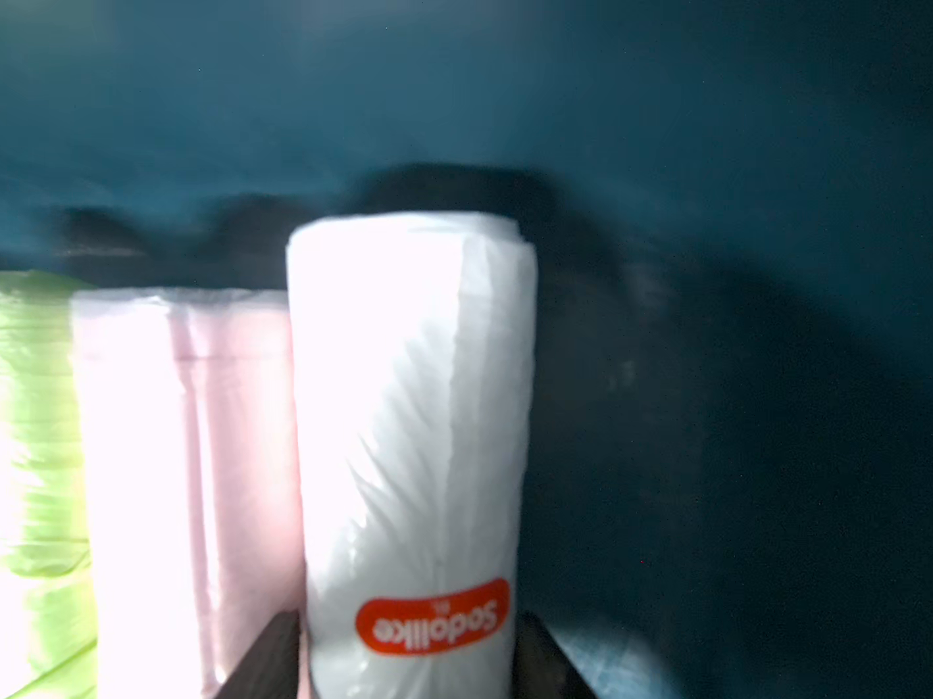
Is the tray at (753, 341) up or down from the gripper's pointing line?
up
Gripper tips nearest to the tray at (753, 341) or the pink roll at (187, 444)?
pink roll
